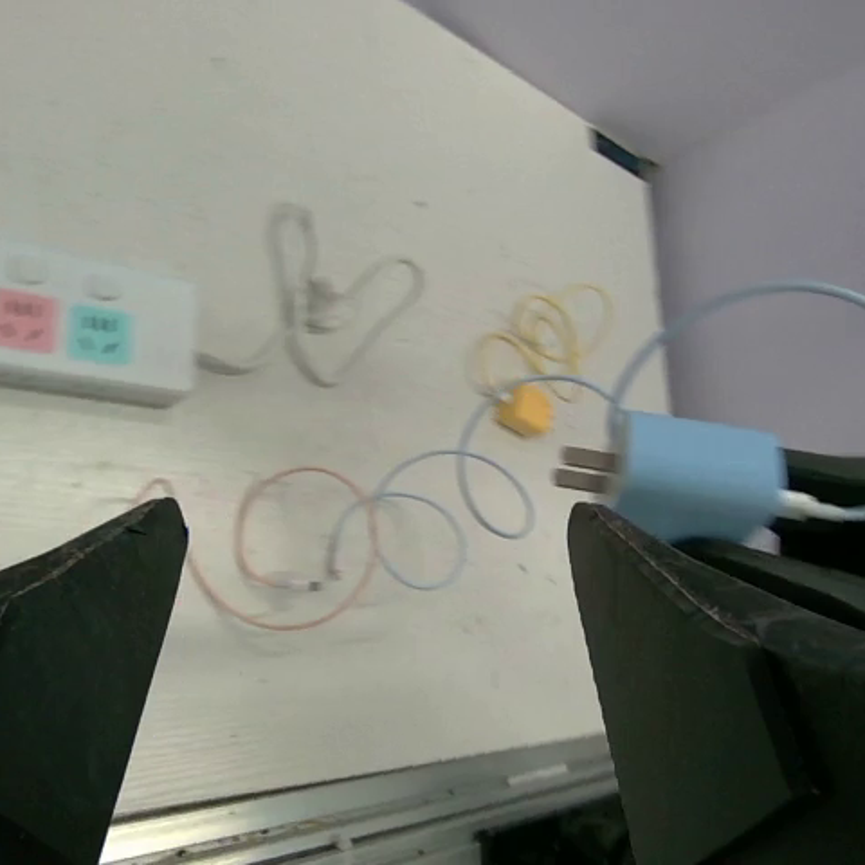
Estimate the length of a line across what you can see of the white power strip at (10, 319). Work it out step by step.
Real size ≈ 8.1 cm
Opposite edges: (1, 385), (22, 244)
Apparent size = √((22 − 1)² + (385 − 244)²) = 143 px
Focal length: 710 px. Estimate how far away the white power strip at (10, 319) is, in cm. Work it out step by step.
Distance from the camera = focal length × real size / apparent size = 710 × 8.1 / 143 = 40.2 cm
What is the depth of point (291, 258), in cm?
55.2
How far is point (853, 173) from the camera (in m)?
0.763
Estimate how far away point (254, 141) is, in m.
0.551
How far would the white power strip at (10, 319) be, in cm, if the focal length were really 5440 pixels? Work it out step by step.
Distance from the camera = focal length × real size / apparent size = 5440 × 8.1 / 143 = 308.1 cm
